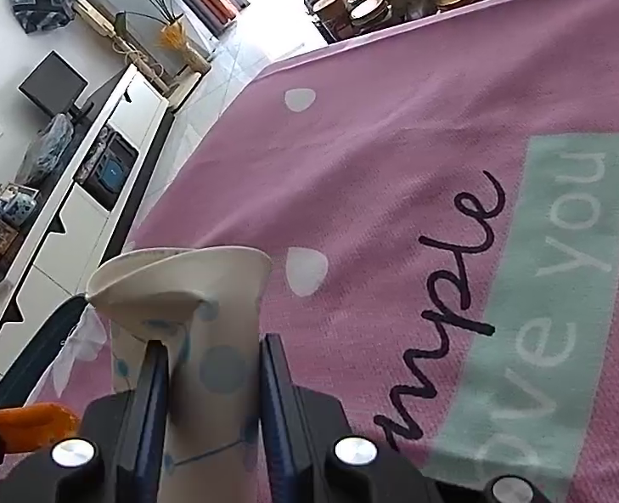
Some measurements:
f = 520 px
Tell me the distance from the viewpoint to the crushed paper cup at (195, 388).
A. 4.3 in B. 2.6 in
A
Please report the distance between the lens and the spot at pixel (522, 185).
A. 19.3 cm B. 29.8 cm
A
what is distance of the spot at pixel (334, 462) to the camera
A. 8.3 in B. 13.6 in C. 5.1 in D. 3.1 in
D
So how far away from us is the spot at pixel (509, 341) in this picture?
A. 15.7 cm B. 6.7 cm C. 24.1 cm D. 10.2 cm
A
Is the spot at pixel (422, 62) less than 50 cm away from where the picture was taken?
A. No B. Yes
B
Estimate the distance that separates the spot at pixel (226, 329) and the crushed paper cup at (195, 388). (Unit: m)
0.015 m
